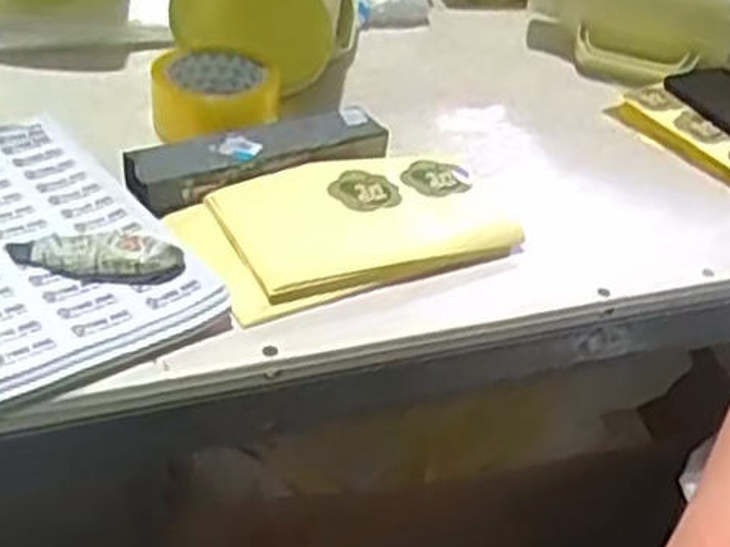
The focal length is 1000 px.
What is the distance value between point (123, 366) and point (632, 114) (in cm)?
52.8

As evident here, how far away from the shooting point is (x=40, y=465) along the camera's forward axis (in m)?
0.601

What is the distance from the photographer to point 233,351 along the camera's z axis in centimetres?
61.7

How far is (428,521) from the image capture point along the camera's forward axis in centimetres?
92.8

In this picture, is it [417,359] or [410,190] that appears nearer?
[417,359]

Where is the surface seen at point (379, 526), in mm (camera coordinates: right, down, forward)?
(14, 232, 917)

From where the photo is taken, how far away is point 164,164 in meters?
0.730

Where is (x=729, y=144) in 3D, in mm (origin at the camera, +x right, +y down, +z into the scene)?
(308, -109, 835)

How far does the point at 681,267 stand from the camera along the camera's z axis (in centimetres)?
74.1

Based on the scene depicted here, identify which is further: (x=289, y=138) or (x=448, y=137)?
(x=448, y=137)

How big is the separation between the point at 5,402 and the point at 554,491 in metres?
0.573

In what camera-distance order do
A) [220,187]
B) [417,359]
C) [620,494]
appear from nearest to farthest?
[417,359] < [220,187] < [620,494]

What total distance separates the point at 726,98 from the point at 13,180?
614mm

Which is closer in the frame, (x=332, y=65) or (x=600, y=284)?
(x=600, y=284)

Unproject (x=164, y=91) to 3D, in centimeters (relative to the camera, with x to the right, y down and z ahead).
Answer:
(-15.3, -14.0, 77.3)

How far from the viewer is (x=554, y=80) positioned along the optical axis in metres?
0.969

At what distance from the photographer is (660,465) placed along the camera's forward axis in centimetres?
99.6

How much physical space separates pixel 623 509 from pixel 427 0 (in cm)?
56.2

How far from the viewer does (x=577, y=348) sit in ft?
2.324

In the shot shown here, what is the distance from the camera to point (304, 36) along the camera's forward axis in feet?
3.480

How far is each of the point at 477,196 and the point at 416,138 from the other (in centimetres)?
10.5

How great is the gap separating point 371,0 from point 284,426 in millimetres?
501

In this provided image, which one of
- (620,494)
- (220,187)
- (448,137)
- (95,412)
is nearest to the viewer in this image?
(95,412)
